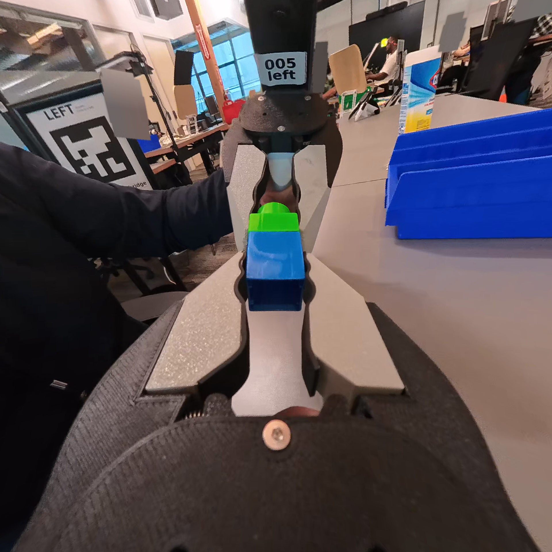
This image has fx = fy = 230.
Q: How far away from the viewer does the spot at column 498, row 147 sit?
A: 15.2 inches
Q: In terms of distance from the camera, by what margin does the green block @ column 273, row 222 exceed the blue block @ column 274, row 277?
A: 1.0 inches
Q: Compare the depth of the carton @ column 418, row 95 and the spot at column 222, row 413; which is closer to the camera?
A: The spot at column 222, row 413
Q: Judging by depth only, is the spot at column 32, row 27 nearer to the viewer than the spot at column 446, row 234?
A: No
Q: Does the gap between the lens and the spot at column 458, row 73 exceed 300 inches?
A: No
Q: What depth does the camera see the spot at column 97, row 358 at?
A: 12.5 inches
